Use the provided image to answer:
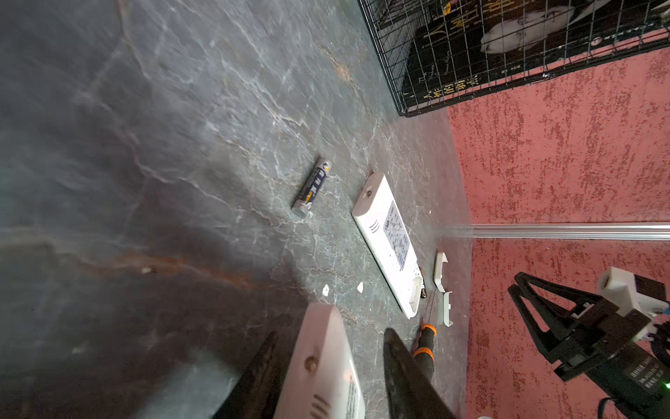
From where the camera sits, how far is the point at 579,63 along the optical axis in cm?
19.7

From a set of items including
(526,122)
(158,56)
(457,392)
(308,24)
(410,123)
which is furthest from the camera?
(526,122)

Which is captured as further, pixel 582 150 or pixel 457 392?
pixel 582 150

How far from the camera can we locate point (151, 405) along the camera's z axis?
8.4 centimetres

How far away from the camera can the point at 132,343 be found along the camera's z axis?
80 millimetres

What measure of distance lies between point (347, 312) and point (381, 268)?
0.185 ft

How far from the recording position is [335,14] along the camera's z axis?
0.190 m

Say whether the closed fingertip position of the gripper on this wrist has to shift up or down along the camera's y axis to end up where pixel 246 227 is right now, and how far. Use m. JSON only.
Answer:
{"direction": "up", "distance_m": 0.042}

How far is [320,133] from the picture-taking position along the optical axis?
16.8cm

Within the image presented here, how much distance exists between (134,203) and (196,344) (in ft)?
0.189

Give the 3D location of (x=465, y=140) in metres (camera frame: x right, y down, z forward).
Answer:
(0.348, -0.164, 0.614)

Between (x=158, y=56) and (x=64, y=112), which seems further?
(x=158, y=56)

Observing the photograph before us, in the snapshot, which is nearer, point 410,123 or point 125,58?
point 125,58

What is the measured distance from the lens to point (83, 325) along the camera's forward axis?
0.072m

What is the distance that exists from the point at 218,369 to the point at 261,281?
0.126 ft

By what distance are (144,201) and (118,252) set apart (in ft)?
0.058

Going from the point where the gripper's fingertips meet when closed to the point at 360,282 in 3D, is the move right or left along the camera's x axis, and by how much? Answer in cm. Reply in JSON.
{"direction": "right", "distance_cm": 2.5}

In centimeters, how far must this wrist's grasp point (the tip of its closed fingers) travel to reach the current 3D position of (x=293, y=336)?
5.4

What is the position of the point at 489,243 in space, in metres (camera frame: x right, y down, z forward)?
(0.543, 0.114, 0.816)

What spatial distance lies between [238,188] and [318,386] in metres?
0.085

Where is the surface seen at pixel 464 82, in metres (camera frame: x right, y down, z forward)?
(0.143, -0.126, 0.254)

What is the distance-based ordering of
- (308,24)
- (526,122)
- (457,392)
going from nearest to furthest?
1. (308,24)
2. (457,392)
3. (526,122)

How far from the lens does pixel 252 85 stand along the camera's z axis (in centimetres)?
12.3

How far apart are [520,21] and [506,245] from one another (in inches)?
28.46

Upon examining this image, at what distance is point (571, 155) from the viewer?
1.802 feet

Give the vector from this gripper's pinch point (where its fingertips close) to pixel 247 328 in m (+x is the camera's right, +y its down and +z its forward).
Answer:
(-0.041, 0.004, 0.021)

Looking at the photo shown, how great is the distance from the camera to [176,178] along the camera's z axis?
9.3 cm
